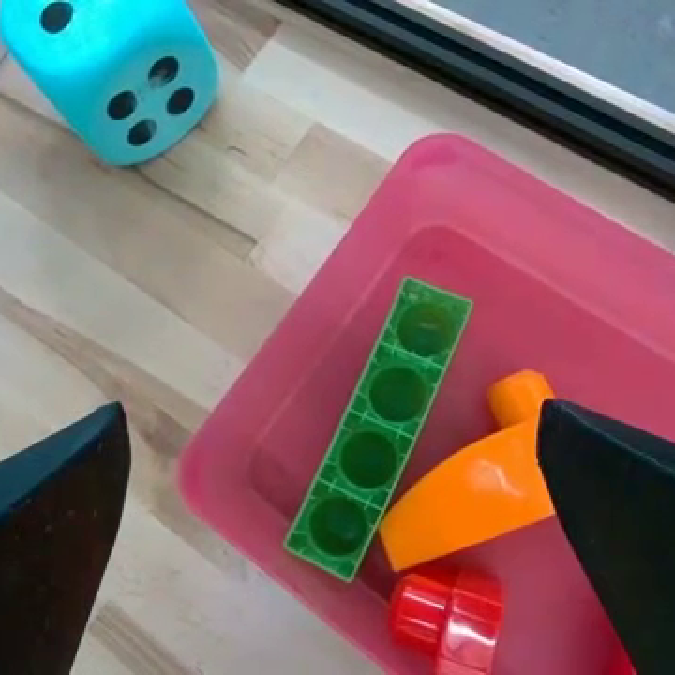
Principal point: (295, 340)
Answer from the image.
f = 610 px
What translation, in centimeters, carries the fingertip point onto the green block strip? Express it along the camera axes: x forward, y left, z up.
(14.9, -2.6, -2.7)
